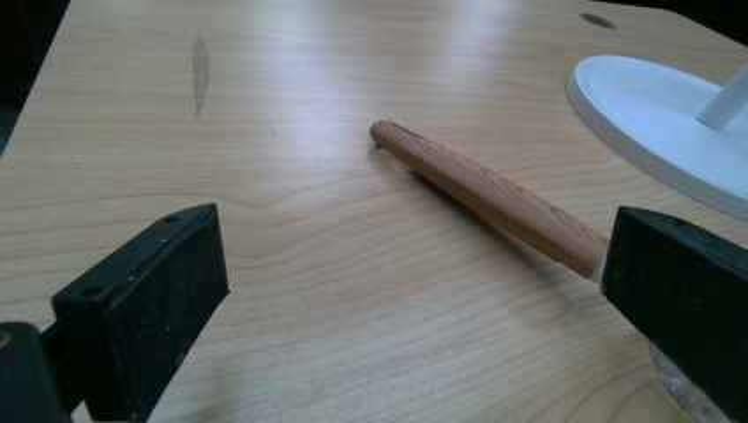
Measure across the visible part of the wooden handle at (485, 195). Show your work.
Actual size ≈ 1.9 cm
Opposite edges: (476, 212), (499, 174)
Apparent size = sqrt((499 - 476)^2 + (212 - 174)^2) = 44 px
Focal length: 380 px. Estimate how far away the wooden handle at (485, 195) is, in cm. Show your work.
Distance from the camera = focal length * actual size / apparent size = 380 * 1.9 / 44 = 16.4 cm
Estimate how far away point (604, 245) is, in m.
0.14
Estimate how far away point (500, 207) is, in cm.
15.7
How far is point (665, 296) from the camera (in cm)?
7.7
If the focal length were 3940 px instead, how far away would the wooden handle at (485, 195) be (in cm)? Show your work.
Distance from the camera = focal length * actual size / apparent size = 3940 * 1.9 / 44 = 170.1 cm
